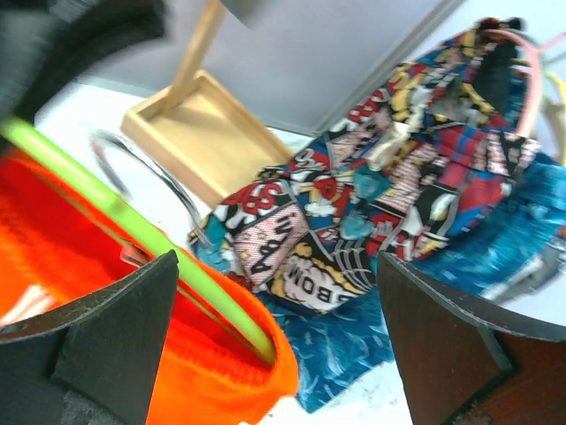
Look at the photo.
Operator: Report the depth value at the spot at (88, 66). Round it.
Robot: About 18 centimeters.
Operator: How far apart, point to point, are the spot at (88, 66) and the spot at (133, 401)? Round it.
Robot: About 17 centimeters.
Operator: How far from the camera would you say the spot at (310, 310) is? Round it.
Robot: About 51 centimeters.
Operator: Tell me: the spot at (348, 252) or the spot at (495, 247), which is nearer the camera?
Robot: The spot at (495, 247).
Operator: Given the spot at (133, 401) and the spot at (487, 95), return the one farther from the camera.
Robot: The spot at (487, 95).
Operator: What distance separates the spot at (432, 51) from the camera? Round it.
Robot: About 57 centimeters.
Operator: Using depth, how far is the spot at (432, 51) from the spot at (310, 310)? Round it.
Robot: About 47 centimeters.
